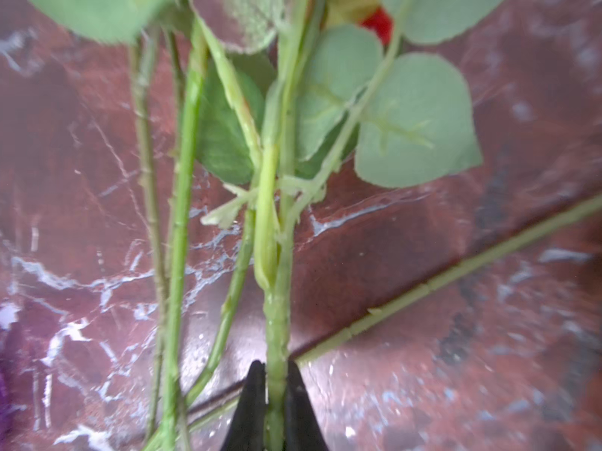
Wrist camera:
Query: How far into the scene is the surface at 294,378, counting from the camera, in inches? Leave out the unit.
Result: 3.2
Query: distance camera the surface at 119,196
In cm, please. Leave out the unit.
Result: 12.5
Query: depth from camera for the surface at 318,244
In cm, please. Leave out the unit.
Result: 11.8
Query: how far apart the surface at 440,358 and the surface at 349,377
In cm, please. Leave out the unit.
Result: 3.9
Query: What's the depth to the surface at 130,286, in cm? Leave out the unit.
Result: 12.7
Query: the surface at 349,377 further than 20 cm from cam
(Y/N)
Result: N.
